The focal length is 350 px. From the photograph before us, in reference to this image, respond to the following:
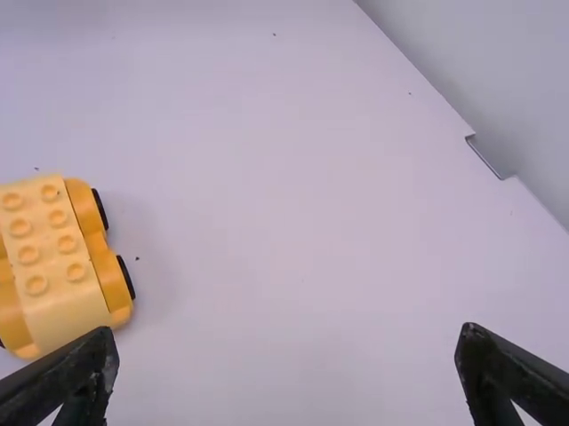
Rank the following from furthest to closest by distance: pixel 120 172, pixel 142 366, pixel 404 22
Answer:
pixel 404 22 > pixel 120 172 > pixel 142 366

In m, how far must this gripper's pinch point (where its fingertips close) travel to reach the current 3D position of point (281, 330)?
0.13

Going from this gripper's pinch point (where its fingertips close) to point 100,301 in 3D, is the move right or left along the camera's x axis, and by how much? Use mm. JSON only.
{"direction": "left", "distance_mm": 89}

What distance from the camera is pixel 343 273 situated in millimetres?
256

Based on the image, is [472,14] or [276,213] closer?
[276,213]

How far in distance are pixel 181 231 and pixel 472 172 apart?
0.31 m

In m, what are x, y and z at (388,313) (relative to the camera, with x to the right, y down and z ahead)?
(0.073, 0.069, 0.249)

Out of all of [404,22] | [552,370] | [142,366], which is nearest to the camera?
[552,370]

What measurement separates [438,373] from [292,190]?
0.554 ft

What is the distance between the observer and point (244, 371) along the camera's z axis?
201 mm

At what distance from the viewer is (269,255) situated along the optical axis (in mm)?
246

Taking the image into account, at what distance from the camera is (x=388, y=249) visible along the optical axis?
280 millimetres

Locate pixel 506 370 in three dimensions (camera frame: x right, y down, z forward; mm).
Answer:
(47, 33, 74)

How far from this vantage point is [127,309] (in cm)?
18.1

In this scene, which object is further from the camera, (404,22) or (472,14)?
(404,22)

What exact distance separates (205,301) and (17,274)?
0.317 ft

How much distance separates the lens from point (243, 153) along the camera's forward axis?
28.7cm

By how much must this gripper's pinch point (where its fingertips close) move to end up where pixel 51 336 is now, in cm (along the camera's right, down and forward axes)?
(-10.8, 2.0, 6.3)

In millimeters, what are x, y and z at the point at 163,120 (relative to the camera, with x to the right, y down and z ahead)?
(-99, -78, 280)

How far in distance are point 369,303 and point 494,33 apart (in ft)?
1.17

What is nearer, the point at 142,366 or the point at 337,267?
the point at 142,366

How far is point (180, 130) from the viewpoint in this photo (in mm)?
280

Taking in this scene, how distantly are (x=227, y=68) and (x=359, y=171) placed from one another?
0.533 ft

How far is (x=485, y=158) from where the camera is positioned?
395 millimetres

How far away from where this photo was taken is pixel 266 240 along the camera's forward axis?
250 mm

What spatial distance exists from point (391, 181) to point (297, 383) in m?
0.20

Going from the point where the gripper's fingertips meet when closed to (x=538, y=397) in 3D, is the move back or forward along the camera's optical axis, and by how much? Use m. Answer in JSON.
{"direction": "back", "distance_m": 0.030}
